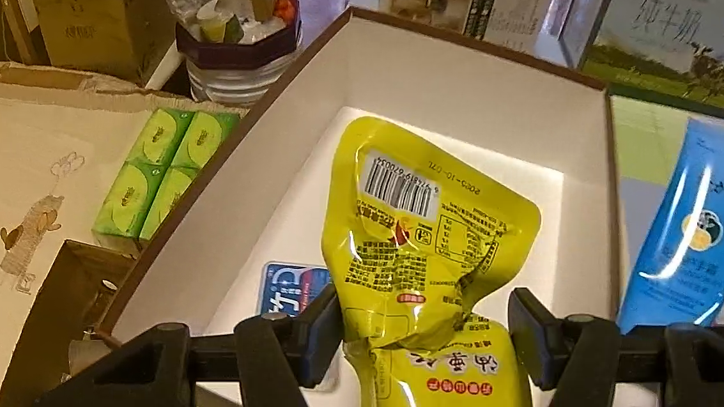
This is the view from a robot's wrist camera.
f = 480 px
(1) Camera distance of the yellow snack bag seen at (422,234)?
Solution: 0.146 m
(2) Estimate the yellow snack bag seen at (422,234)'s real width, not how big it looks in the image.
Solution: 0.057 m
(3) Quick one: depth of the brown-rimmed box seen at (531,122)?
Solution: 0.430 m
